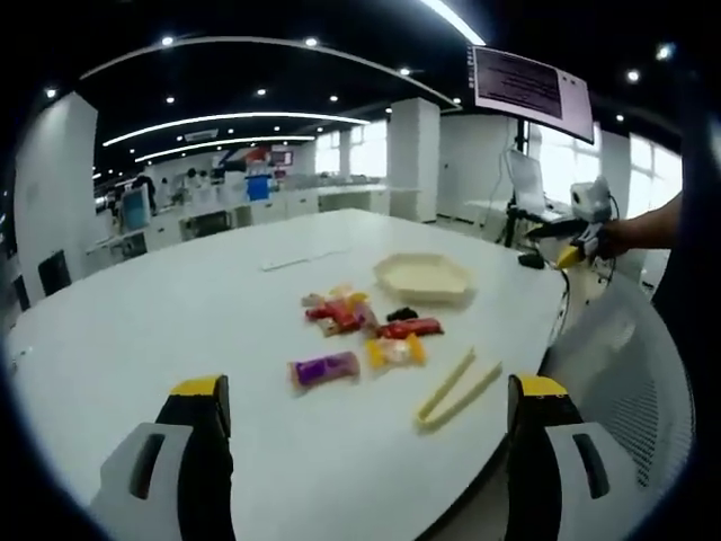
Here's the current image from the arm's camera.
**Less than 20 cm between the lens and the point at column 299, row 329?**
no

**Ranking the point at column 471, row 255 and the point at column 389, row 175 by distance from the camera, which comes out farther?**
the point at column 389, row 175

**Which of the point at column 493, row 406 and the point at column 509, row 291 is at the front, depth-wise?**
the point at column 493, row 406

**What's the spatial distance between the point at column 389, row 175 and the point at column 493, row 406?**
roughly 492.5 cm

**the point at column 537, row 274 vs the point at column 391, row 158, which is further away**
the point at column 391, row 158

